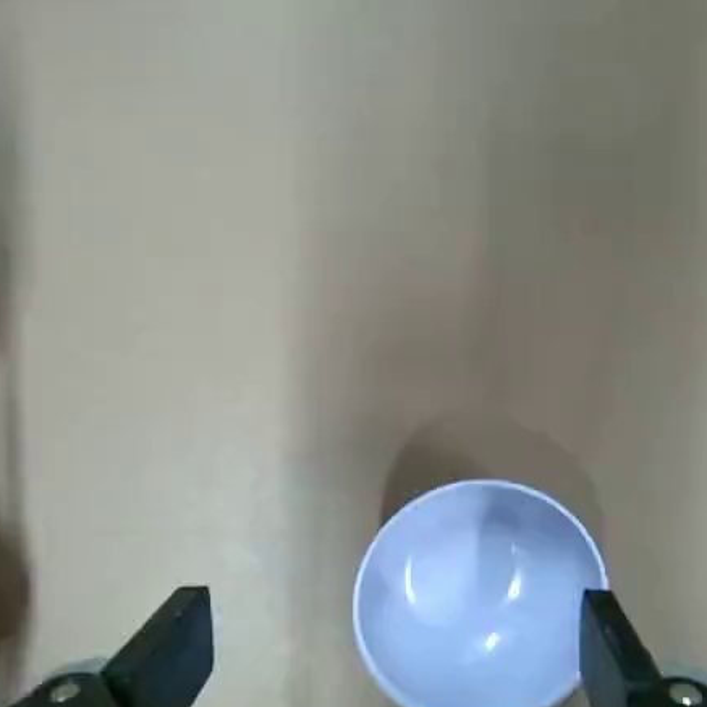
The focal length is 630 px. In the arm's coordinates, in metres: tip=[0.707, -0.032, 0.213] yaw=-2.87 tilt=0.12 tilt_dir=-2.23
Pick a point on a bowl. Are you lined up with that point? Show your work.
Bowl: at (471, 581)
Going straight down, the gripper lands at: (391, 458)
Error right in the image: about 0.048 m
Error up in the image: about -0.074 m
Image right, in the arm's axes = (cos(yaw), sin(yaw)) = (cos(-2.87), sin(-2.87)) = (-0.963, -0.268)
Image up, in the arm's axes = (-sin(yaw), cos(yaw)) = (0.268, -0.963)
Move = error right * image right + error up * image up = 0.048 * (-0.963, -0.268) + (-0.074) * (0.268, -0.963) = (-0.066, 0.058) m
Target = tip + move = (0.707, -0.032) + (-0.066, 0.058) = (0.641, 0.026) m
Length of the move = sqrt((-0.066)^2 + 0.058^2) = 0.088 m
Lined up (within 0.02 m)? 0.088 >= 0.02, so no
